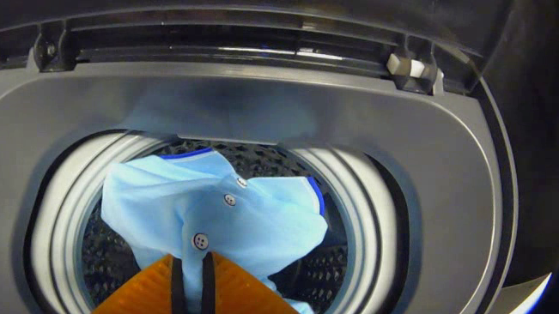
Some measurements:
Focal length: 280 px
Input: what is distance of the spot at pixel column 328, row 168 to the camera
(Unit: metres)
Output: 0.200
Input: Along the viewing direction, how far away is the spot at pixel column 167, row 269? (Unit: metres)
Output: 0.118
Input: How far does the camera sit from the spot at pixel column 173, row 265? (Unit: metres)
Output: 0.123
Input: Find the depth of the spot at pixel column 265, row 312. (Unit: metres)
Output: 0.091
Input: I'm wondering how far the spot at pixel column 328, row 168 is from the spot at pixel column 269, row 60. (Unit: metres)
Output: 0.096
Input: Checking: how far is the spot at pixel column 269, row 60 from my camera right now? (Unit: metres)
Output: 0.149
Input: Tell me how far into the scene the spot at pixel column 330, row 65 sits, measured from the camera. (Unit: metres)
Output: 0.154
